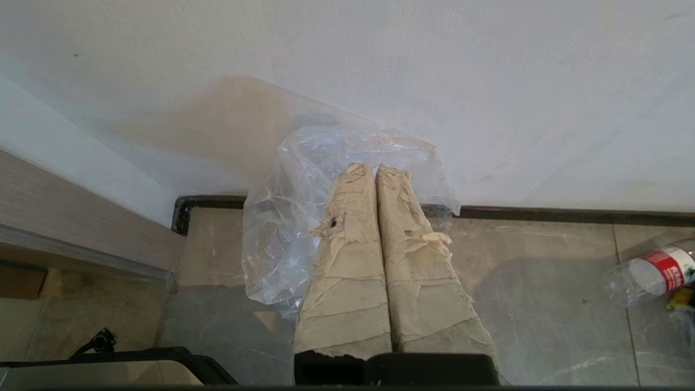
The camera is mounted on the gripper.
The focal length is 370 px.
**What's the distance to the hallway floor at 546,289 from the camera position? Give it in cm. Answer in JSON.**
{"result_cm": 64.8}

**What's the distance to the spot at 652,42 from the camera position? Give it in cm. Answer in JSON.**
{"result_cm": 29.1}

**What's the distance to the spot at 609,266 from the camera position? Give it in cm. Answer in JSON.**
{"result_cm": 65.6}

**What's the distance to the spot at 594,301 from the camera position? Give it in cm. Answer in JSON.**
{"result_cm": 63.8}

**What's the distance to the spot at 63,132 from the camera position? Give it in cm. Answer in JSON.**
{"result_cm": 46.0}

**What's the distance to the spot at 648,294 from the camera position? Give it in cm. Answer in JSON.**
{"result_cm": 63.2}

